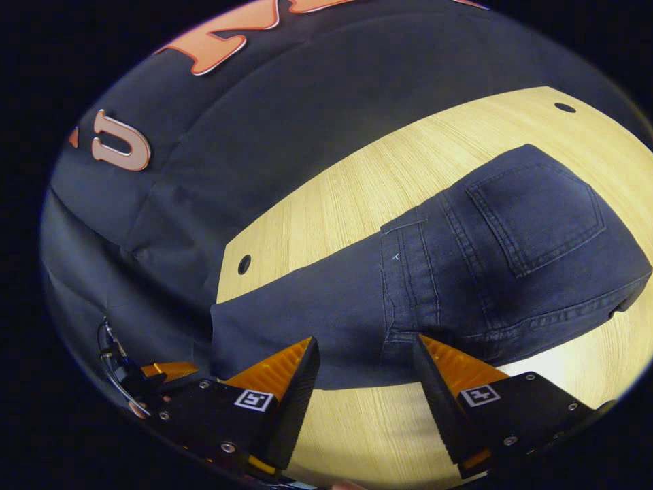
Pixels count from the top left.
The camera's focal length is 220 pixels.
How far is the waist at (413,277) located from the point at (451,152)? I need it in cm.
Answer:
24.9 centimeters
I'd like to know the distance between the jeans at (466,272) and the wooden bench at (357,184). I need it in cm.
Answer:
28.2 centimeters
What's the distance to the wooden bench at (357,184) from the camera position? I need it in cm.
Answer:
38.4 centimeters
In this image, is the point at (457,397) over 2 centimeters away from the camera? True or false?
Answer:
true
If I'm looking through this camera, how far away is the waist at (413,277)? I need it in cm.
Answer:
19.4 centimeters
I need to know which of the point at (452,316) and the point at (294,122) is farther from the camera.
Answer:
the point at (294,122)
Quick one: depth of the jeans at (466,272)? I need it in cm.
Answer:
15.7 centimeters
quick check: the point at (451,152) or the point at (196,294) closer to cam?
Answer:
the point at (451,152)
